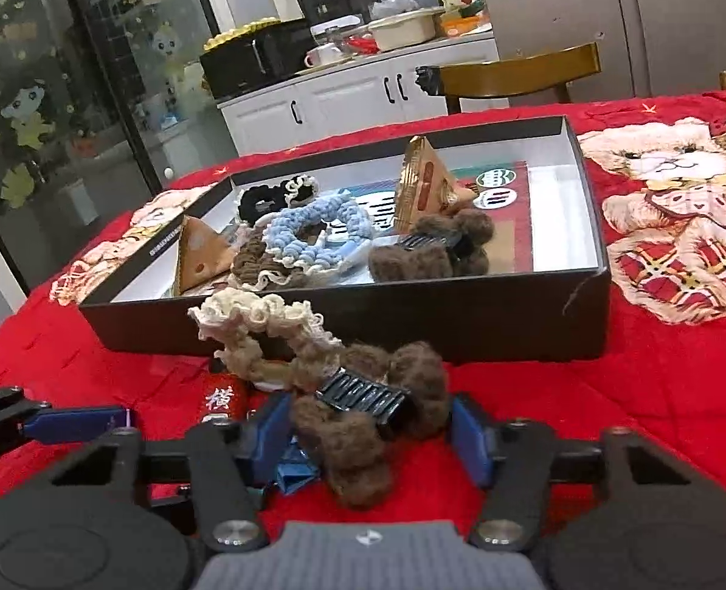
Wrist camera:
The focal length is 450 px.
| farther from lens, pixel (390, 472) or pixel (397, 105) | pixel (397, 105) |
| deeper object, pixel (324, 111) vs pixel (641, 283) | pixel (324, 111) |
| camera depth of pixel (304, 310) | 17.5 centimeters |
